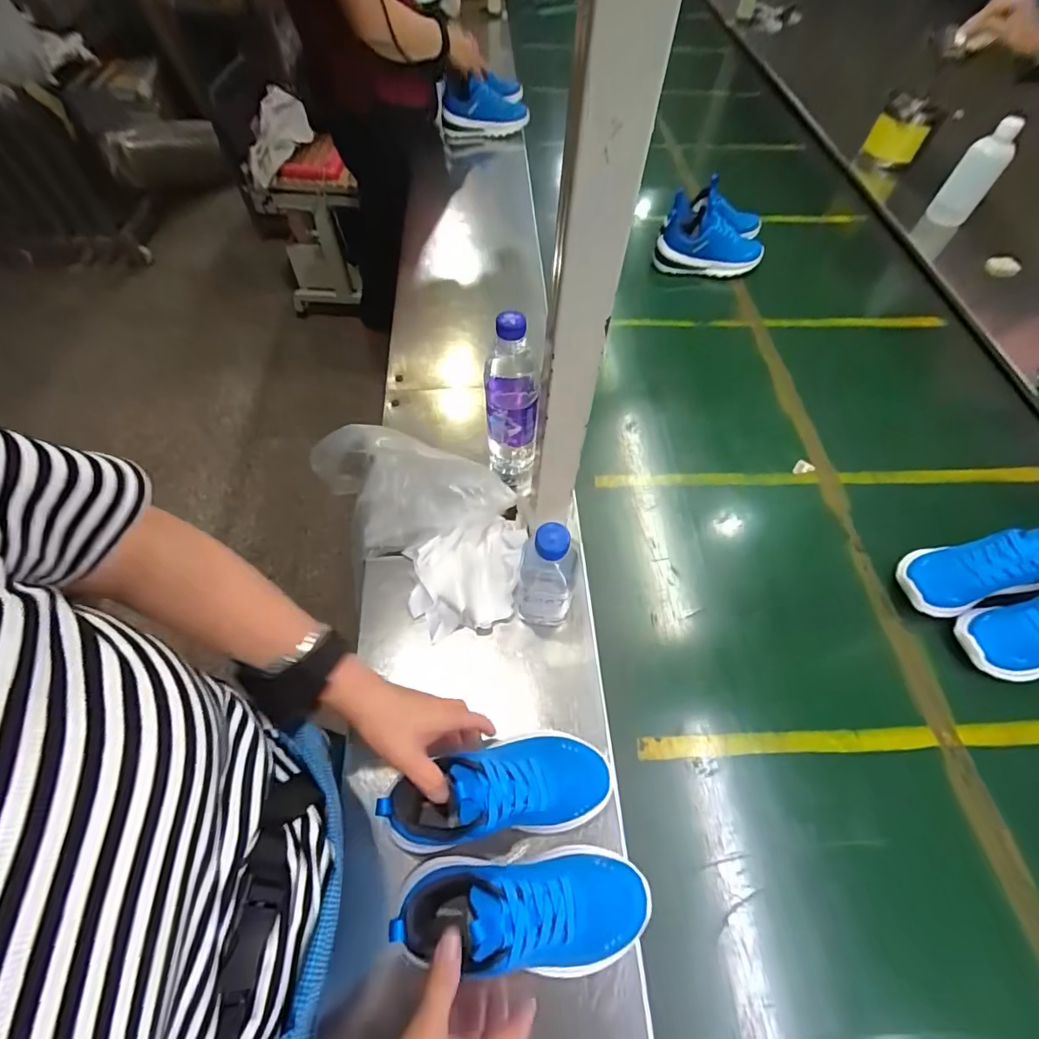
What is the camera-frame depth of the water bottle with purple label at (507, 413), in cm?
58.6
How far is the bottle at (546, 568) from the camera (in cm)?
52.0
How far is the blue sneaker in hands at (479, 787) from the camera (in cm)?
43.9
